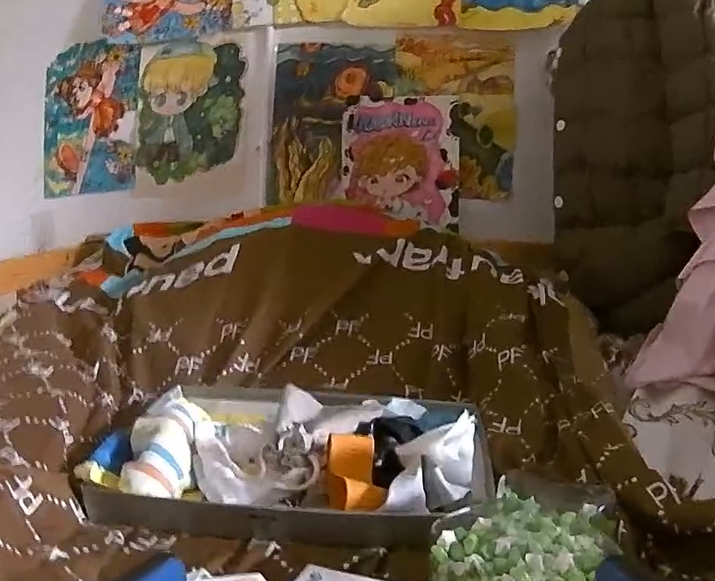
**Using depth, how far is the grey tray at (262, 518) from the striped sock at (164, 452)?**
12.2 centimetres

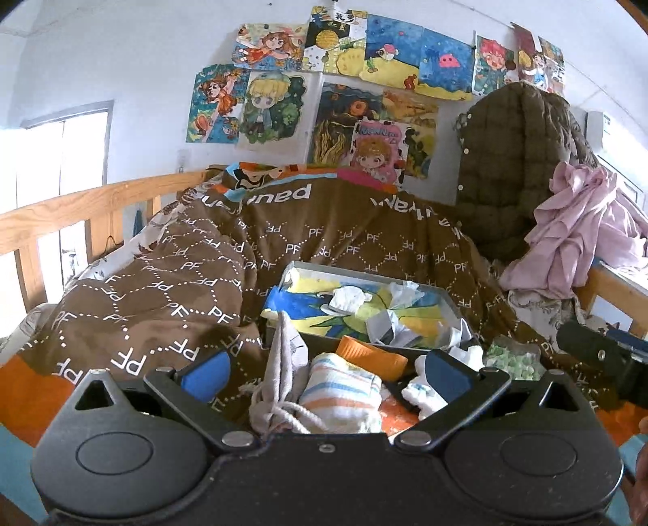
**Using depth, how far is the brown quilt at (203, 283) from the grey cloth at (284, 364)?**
21.8 centimetres

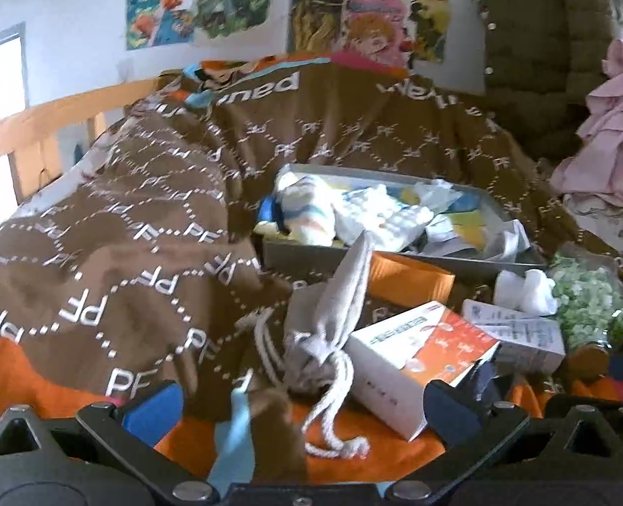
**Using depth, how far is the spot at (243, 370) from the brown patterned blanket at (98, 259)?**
14.4 centimetres

